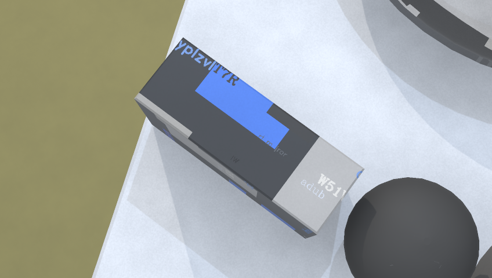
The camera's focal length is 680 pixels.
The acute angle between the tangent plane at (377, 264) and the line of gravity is 42 degrees.
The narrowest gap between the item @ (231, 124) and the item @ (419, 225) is 0.3 in.
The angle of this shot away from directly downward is 10 degrees.
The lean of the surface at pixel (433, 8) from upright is 55 degrees.
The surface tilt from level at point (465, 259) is 38 degrees.
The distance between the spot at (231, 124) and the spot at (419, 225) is 3.3 in.
